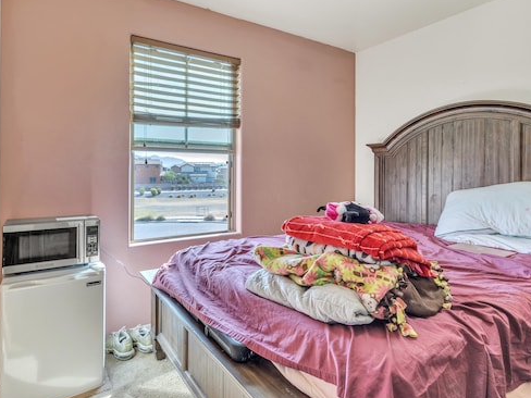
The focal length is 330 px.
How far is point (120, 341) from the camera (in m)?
2.279
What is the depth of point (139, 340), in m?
2.369
